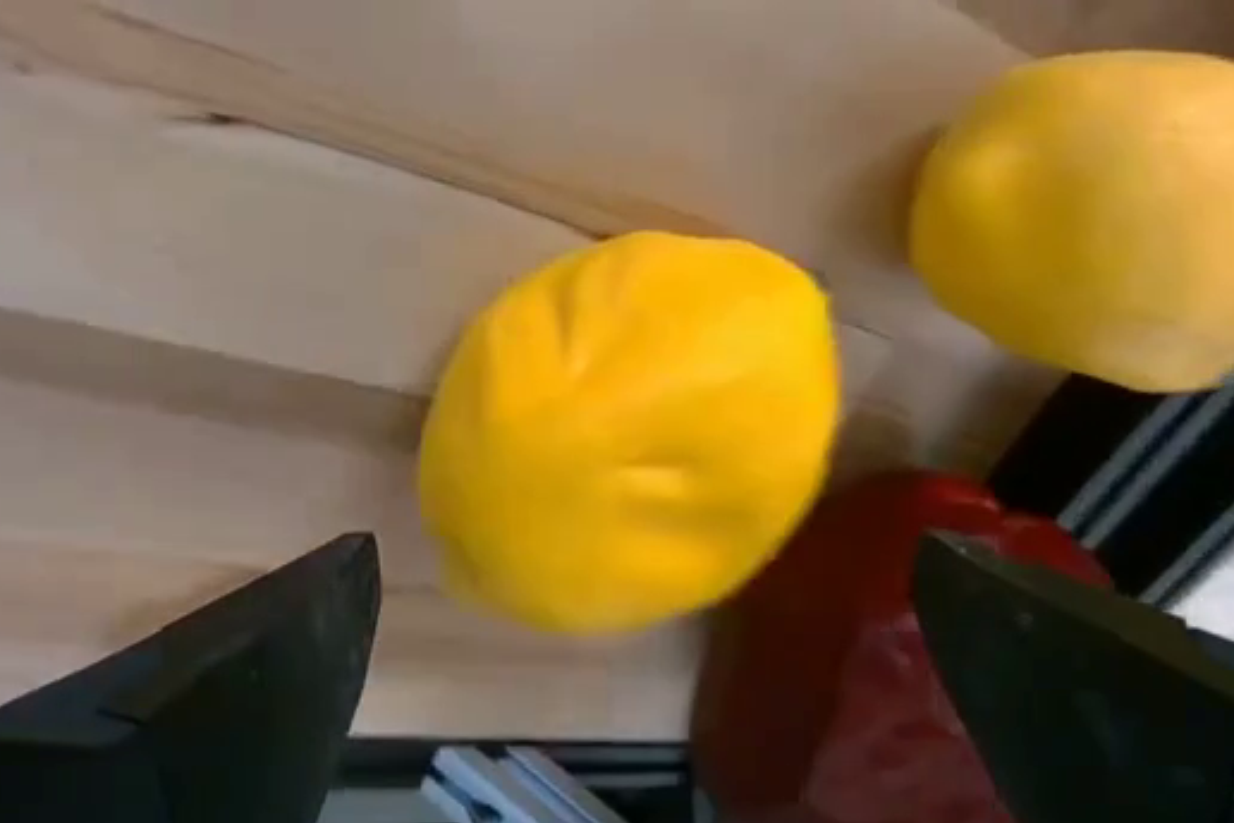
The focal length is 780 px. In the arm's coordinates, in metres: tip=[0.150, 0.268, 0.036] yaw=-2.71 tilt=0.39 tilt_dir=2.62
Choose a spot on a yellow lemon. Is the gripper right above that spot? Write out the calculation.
Yellow lemon: pixel (632, 431)
Spot straight below the gripper: (658, 555)
Error right in the picture ≈ -0.004 m
Error up in the picture ≈ 0.023 m
Picture right, in the arm's axes = (cos(yaw), sin(yaw)) = (cos(-2.71), sin(-2.71)) = (-0.908, -0.418)
Picture up, in the arm's axes = (-sin(yaw), cos(yaw)) = (0.418, -0.908)
Move = error right × picture right + error up × picture up = -0.004 × (-0.908, -0.418) + 0.023 × (0.418, -0.908) = (0.013, -0.019) m
Target = tip + move = (0.150, 0.268) + (0.013, -0.019) = (0.163, 0.249) m
Distance to move = √(0.013² + (-0.019)²) = 0.023 m
Lined up (within 0.02 m)? 0.023 ≥ 0.02, so no
